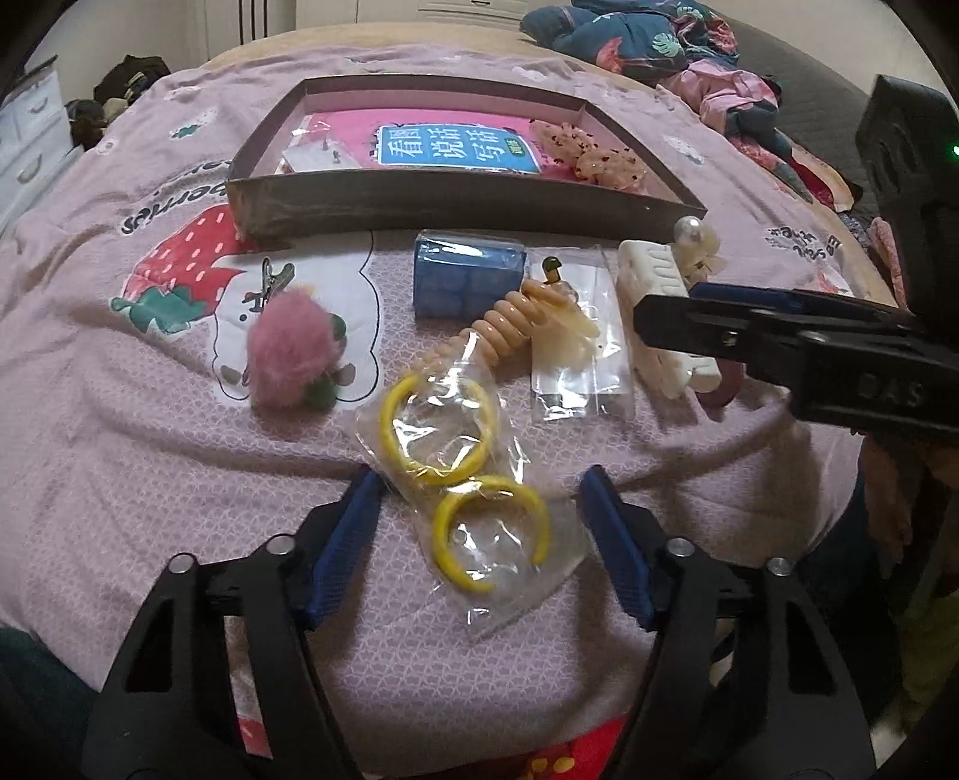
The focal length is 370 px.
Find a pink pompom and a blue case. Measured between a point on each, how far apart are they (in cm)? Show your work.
Pink pompom: at (291, 345), depth ≈ 10.6 cm
Blue case: at (461, 275), depth ≈ 13.4 cm
Difference in the image plane ≈ 6.0 cm
Depth difference = 13.4 − 10.6 = 2.8 cm
Distance = √(difference in the image plane² + depth difference²) = √(6.0² + 2.8²) = 6.6 cm
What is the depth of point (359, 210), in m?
0.17
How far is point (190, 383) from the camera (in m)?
0.11
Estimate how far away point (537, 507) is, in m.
0.11
